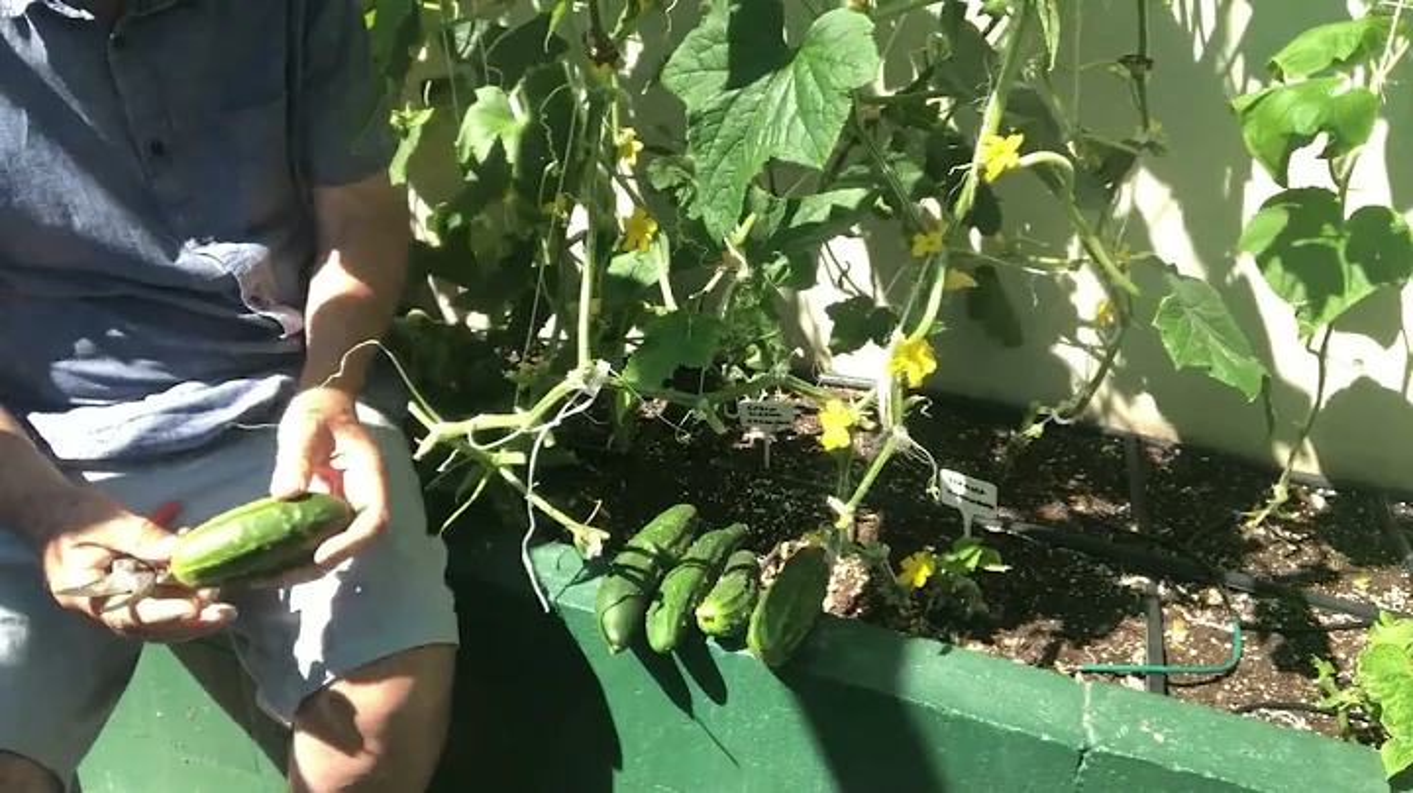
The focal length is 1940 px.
the vine stem @ <1302, 436> z-depth ... 2.1 metres.
sensor-to-black irrigation tubing @ <1152, 583> distance ... 2.1 metres.
depth at the held cucumber @ <258, 538> ... 1.7 metres.
